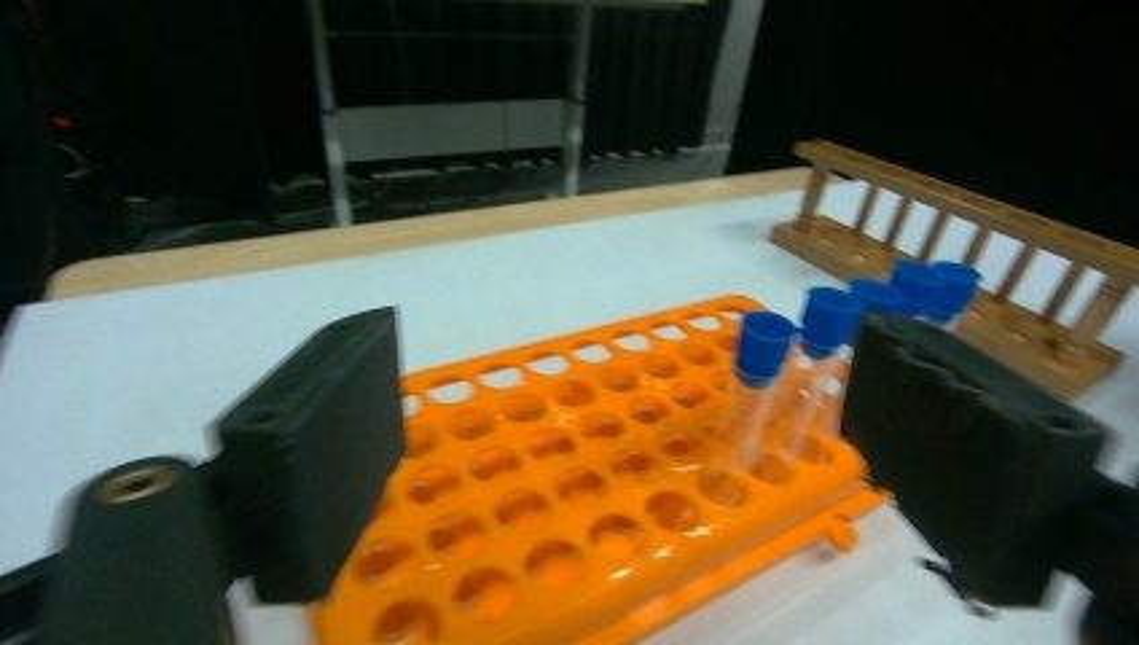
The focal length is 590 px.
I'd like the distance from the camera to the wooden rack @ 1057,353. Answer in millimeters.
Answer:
approximately 357 millimeters
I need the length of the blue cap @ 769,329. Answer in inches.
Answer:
approximately 0.9 inches
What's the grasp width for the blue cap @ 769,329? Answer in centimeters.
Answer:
approximately 1.3 centimeters
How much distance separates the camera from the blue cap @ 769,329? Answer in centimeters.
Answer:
approximately 18.4 centimeters
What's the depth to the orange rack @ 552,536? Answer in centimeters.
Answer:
approximately 18.2 centimeters
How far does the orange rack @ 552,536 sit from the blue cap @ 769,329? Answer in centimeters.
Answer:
approximately 9.4 centimeters
